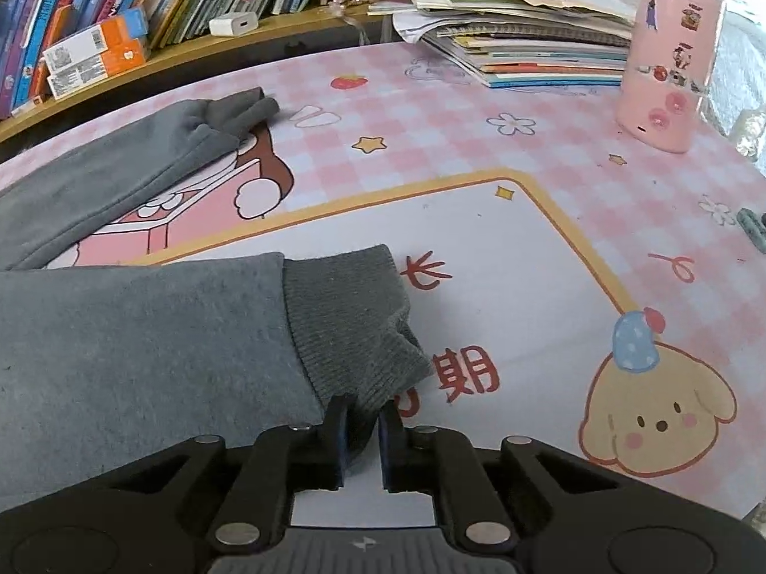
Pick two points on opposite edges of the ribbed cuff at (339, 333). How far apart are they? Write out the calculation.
Real size ~ 4.7 cm
Opposite edges: (295, 348), (409, 310)
Size in pixels = sqrt((409 - 295)**2 + (348 - 310)**2) = 120 px
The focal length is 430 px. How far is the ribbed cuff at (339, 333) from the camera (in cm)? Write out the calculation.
Depth = focal length * real size / size in pixels = 430 * 4.7 / 120 = 16.8 cm
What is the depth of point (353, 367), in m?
0.155
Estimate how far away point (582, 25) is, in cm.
32.2
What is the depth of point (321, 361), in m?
0.156
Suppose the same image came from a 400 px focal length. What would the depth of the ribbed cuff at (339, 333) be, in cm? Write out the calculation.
Depth = focal length * real size / size in pixels = 400 * 4.7 / 120 = 15.7 cm
